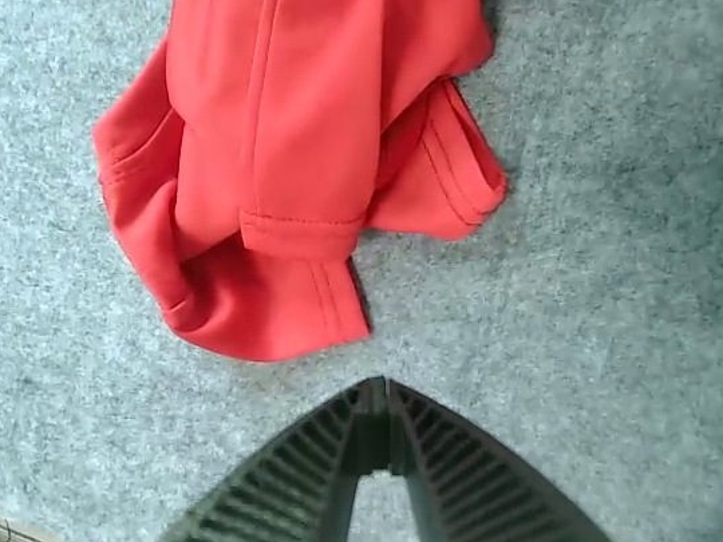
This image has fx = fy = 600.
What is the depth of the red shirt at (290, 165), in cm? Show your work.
Actual size ≈ 15.5 cm
Edges: (98, 165), (500, 165)
Size in the image = 500 - 98 = 402 px
Depth = focal length * actual size / size in the image = 600 * 15.5 / 402 = 23.1 cm
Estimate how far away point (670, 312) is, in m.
0.24
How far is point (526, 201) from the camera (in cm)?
25.2
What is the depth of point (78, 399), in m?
0.30
